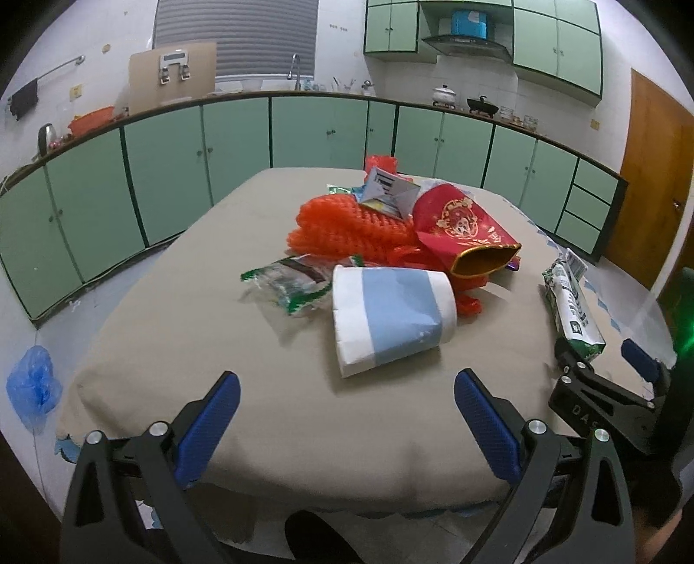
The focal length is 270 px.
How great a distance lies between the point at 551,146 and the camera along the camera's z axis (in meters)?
1.26

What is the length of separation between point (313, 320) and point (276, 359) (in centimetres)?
4.2

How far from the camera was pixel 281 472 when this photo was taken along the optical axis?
0.11m

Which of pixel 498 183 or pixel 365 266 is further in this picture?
pixel 498 183

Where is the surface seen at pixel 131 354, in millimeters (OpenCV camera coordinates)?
(-166, 46, 151)

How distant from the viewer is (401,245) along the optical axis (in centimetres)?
21.4

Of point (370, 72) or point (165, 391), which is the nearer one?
point (165, 391)

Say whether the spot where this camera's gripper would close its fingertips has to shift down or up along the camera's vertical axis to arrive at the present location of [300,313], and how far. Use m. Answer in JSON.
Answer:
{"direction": "up", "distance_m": 0.022}

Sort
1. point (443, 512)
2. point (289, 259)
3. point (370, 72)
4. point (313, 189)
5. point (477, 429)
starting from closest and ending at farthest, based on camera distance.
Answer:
point (477, 429)
point (443, 512)
point (289, 259)
point (313, 189)
point (370, 72)

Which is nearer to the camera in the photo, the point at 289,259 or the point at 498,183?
the point at 289,259

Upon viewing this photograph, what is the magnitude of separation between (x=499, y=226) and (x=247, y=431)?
0.803ft

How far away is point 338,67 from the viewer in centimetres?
179.9

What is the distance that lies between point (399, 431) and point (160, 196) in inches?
56.85

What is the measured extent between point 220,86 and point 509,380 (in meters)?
2.12

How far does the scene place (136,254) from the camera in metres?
1.06

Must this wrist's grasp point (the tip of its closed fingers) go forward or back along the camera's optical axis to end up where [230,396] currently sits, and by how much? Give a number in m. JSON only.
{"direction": "back", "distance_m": 0.031}

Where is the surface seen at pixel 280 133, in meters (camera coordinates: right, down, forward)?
(-0.401, -0.982, 1.364)

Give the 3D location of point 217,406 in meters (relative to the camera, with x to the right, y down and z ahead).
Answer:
(-0.050, 0.043, 0.088)

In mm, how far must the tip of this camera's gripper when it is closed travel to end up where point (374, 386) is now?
35

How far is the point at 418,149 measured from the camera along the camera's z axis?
6.756ft

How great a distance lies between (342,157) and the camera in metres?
1.83

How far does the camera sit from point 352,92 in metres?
2.05

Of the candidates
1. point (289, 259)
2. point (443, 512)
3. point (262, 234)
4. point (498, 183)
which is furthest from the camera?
point (498, 183)

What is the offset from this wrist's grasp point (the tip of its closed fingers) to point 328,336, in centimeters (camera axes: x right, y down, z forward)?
(-1.3, -0.6, 5.1)

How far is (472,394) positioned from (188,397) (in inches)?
6.16

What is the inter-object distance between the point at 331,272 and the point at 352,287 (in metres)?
0.04

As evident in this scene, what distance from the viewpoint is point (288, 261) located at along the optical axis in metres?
0.21
